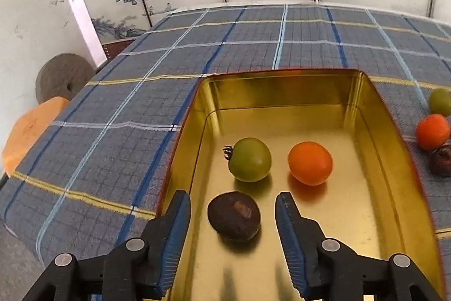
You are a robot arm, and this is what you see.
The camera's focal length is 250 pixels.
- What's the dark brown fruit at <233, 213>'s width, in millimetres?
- Roughly 36 millimeters.
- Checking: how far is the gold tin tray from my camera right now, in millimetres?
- Roughly 147 millimeters.
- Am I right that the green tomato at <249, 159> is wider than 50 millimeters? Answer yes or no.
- No.
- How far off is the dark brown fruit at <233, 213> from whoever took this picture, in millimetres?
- Roughly 163 millimeters.
